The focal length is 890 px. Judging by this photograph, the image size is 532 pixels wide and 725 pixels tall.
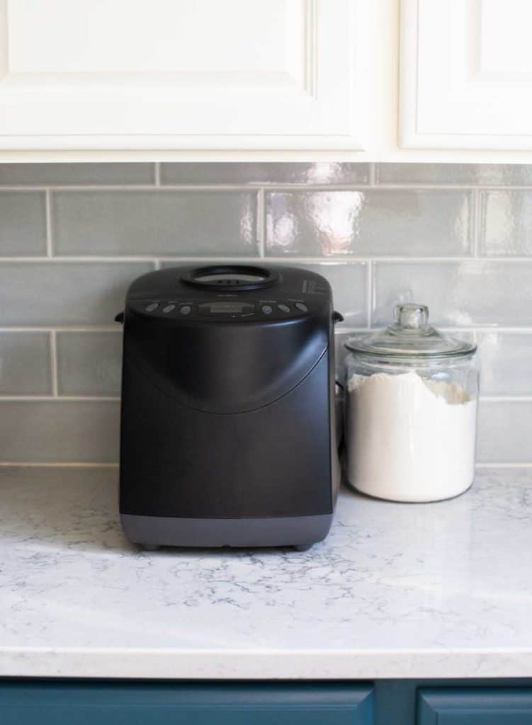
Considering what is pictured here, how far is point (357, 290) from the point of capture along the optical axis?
4.20 ft

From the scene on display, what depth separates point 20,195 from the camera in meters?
1.27

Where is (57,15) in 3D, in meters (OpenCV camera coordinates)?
(-0.22, -0.36, 0.92)

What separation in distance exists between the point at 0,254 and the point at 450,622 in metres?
0.82

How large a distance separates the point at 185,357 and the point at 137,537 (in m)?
0.21

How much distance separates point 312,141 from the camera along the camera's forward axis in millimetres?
950

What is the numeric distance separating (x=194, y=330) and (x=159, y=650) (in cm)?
34

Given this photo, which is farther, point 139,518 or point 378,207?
point 378,207

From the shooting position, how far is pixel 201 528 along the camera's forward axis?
989 mm

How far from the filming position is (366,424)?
3.77 feet

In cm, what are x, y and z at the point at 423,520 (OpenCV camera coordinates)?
(20, 20, 112)

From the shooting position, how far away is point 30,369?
1.31 m

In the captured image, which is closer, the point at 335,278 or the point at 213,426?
the point at 213,426

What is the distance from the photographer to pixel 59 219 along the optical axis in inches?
50.1

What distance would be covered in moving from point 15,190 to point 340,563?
0.70 meters

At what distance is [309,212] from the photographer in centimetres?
126

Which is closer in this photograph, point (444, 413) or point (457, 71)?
point (457, 71)

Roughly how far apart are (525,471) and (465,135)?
0.57m

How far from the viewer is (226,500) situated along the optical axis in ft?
3.22

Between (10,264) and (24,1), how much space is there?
0.45 meters

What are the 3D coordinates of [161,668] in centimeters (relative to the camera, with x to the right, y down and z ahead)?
(-9, 27, 80)
